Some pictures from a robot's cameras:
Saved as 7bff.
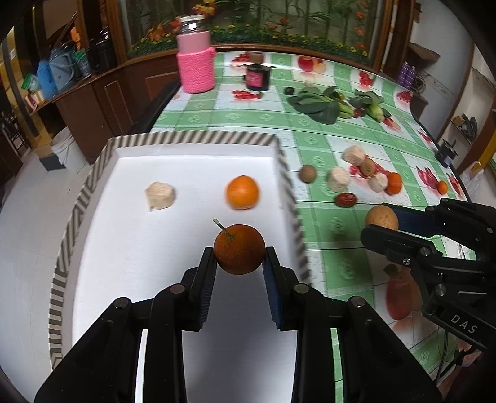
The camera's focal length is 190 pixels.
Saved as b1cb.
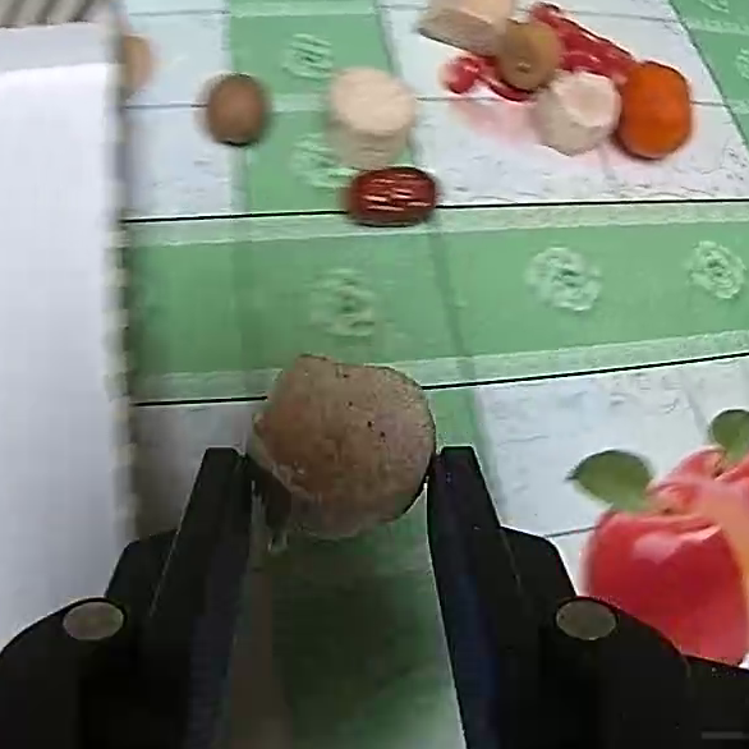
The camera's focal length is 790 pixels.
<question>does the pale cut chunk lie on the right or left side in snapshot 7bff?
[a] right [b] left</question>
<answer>b</answer>
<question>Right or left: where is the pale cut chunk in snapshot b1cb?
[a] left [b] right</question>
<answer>b</answer>
